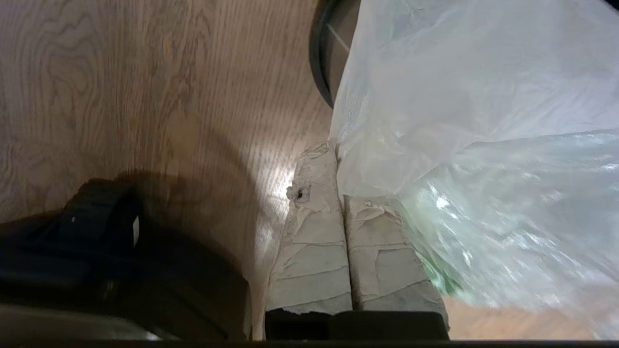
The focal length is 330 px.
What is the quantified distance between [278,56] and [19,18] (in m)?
0.33

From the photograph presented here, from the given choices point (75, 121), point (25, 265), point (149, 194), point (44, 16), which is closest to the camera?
point (25, 265)

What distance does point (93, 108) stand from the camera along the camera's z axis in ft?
1.54

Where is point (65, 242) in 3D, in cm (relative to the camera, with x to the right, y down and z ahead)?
(-28.8, 8.0, 38.5)

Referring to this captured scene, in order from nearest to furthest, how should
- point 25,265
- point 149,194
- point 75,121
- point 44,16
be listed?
point 25,265
point 44,16
point 75,121
point 149,194

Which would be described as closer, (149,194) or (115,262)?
(115,262)

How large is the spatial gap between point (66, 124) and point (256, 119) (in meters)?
0.28

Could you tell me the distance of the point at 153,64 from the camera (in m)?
0.44

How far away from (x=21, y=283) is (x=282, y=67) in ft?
1.23

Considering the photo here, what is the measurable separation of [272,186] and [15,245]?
0.33m

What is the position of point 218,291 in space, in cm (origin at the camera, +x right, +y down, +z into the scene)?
(-14.0, 18.0, 50.7)

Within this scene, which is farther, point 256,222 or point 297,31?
point 256,222

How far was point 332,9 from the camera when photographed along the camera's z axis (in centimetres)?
39.4

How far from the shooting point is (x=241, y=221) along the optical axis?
0.58 meters

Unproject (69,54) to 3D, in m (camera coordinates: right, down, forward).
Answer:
(-0.318, -0.158, 0.433)

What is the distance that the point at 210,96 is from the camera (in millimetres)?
468

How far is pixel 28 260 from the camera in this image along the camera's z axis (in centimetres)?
34.1

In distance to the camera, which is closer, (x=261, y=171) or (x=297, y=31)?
(x=297, y=31)

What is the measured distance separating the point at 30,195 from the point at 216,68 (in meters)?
0.39

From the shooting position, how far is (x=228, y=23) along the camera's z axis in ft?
1.38

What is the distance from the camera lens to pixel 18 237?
369 mm

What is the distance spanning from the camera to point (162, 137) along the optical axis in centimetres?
49.7

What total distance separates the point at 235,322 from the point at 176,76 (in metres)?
0.35
